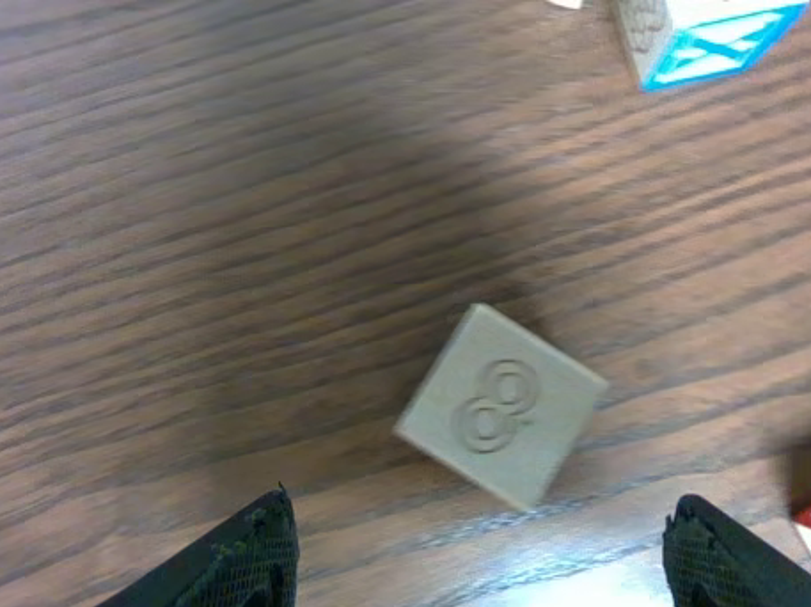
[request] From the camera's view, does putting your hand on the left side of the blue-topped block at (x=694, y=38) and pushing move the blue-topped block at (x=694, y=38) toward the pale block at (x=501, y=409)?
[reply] no
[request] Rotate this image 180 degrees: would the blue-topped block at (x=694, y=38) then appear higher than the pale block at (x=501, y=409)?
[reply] no
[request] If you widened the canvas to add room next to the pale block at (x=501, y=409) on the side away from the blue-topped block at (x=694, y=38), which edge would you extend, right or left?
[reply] left
